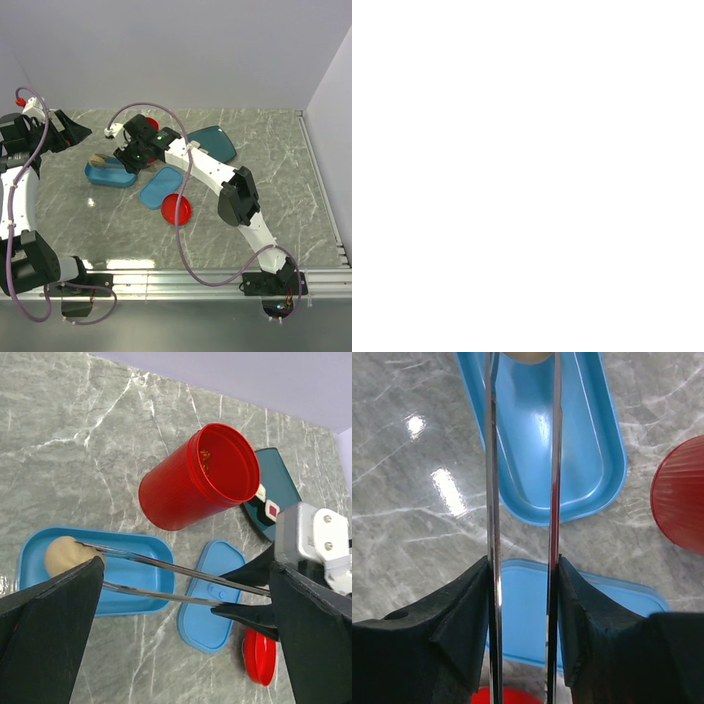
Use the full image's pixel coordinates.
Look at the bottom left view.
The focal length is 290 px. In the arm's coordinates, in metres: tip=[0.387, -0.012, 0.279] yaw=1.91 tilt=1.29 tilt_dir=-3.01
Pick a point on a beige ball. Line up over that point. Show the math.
Beige ball: at (62, 556)
Where the gripper would land: (66, 604)
Error right in the picture ≈ -0.024 m
Error up in the picture ≈ 0.044 m
Picture right, in the arm's axes = (cos(yaw), sin(yaw)) = (cos(1.91), sin(1.91)) = (-0.333, 0.943)
Picture up, in the arm's axes = (-sin(yaw), cos(yaw)) = (-0.943, -0.333)
Move = error right × picture right + error up × picture up = -0.024 × (-0.333, 0.943) + 0.044 × (-0.943, -0.333) = (-0.033, -0.037) m
Target = tip + move = (0.387, -0.012) + (-0.033, -0.037) = (0.354, -0.049) m
Length of the move = √((-0.033)² + (-0.037)²) = 0.050 m
Lined up before the move (within 0.02 m)? 0.050 ≥ 0.02, so no
